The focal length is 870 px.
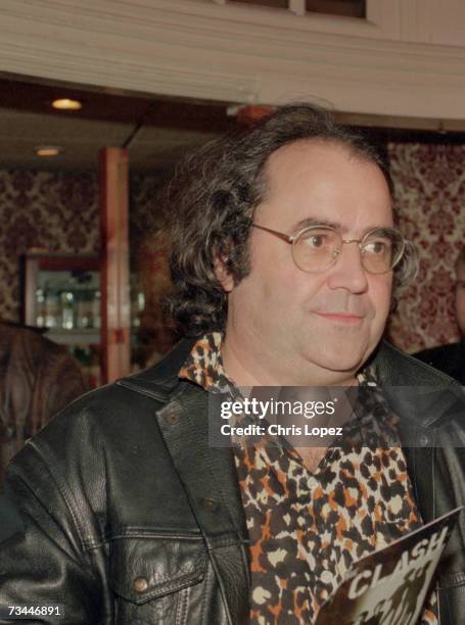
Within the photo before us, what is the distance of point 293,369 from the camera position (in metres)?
1.06

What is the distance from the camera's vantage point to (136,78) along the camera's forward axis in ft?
8.55

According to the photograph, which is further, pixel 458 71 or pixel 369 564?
pixel 458 71

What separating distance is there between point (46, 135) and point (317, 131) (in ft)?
12.8

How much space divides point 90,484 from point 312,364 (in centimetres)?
30

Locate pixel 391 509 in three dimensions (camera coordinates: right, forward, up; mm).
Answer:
(195, 1062, -241)

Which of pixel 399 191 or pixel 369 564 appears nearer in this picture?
pixel 369 564

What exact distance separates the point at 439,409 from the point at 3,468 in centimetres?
133

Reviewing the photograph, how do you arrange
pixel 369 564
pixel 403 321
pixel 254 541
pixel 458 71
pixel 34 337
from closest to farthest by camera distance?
1. pixel 369 564
2. pixel 254 541
3. pixel 34 337
4. pixel 458 71
5. pixel 403 321

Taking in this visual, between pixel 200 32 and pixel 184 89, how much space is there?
0.18 meters

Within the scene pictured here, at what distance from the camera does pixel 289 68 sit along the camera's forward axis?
287cm

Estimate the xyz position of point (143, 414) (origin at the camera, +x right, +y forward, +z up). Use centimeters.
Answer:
(-11, 110, -13)

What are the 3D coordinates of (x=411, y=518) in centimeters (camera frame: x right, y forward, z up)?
(22, 107, -25)

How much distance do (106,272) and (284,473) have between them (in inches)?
90.4

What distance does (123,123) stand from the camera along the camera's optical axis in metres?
4.46

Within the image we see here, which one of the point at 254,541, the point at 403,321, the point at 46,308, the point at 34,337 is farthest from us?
the point at 46,308

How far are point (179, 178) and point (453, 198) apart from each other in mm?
2649

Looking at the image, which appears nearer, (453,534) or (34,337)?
(453,534)

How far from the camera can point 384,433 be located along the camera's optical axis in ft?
3.71

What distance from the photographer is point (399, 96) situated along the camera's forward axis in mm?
3049

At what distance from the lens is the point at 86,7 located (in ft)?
8.12

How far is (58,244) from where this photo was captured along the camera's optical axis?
631 centimetres

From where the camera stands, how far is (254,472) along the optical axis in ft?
3.46
